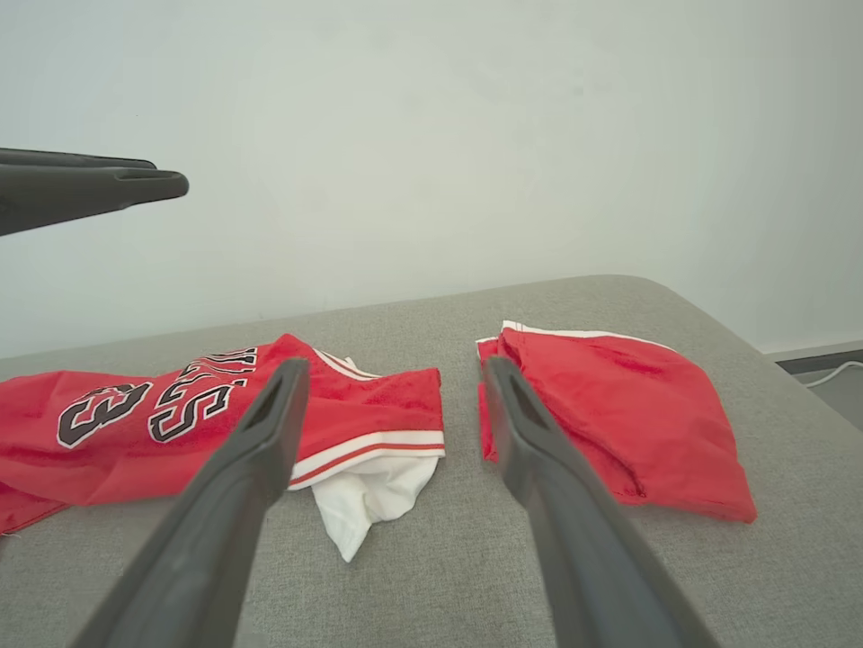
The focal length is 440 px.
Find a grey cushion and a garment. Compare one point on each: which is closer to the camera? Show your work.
Grey cushion: pixel (852, 570), depth ≈ 22.5 cm
Garment: pixel (628, 394), depth ≈ 28.9 cm
Compare the depths: 22.5 < 28.9
Closer: grey cushion
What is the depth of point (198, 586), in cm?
5.8
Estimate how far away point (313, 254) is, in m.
0.650
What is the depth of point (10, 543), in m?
0.279
